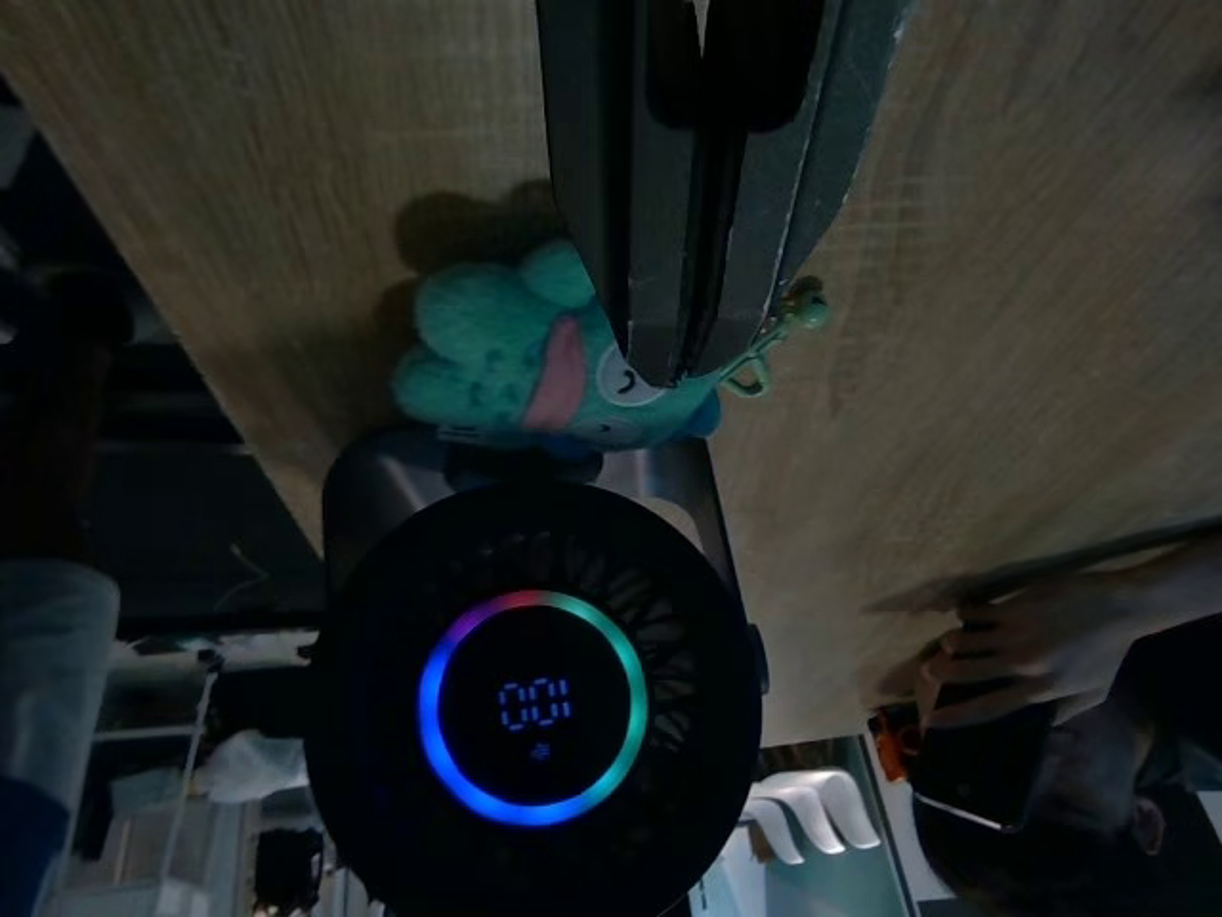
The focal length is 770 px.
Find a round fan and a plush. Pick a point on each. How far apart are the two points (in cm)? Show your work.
Round fan: at (531, 744), depth ≈ 24.4 cm
Plush: at (516, 363), depth ≈ 22.3 cm
Offset in the image plane ≈ 11.8 cm
Depth offset = 24.4 - 22.3 = 2.1 cm
Distance = sqrt(offset in the image plane^2 + depth offset^2) = sqrt(11.8^2 + 2.1^2) = 12.0 cm
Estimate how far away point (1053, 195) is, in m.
0.240
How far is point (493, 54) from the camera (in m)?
0.174
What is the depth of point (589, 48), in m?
0.063
